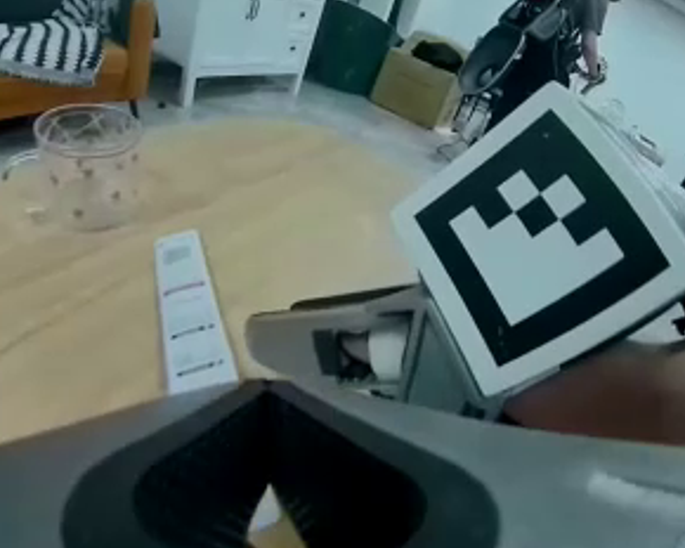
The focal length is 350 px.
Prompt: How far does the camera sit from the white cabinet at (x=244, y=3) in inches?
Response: roughly 55.1in

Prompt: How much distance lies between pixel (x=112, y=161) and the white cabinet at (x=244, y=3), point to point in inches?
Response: roughly 67.5in

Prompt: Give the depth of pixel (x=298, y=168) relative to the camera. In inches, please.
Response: roughly 19.4in

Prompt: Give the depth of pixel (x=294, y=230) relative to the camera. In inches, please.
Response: roughly 15.2in

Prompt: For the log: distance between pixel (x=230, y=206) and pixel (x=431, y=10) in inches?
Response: roughly 201.5in

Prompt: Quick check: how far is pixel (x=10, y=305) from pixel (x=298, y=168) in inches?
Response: roughly 15.5in

